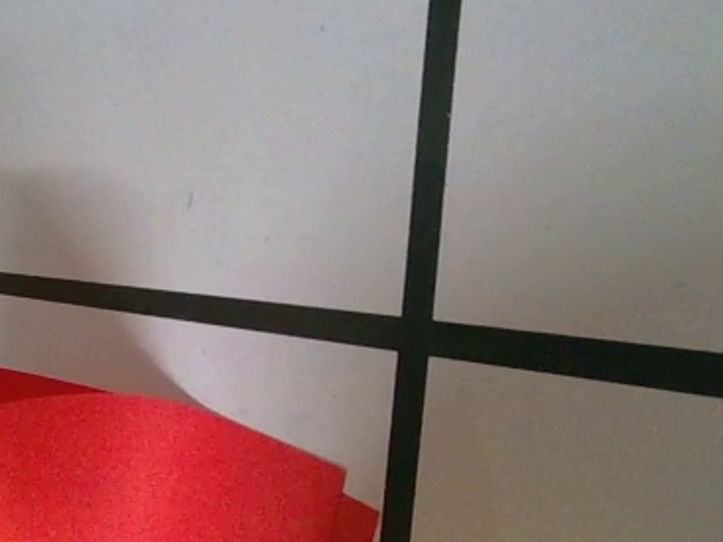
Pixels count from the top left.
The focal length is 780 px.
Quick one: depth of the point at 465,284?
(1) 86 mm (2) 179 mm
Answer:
1
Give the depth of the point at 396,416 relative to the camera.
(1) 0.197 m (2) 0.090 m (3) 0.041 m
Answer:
2
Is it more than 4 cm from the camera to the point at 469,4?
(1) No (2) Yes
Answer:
2
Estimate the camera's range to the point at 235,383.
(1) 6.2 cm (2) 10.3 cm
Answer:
2
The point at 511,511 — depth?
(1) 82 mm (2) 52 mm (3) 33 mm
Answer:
1
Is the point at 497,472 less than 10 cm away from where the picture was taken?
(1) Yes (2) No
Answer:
1
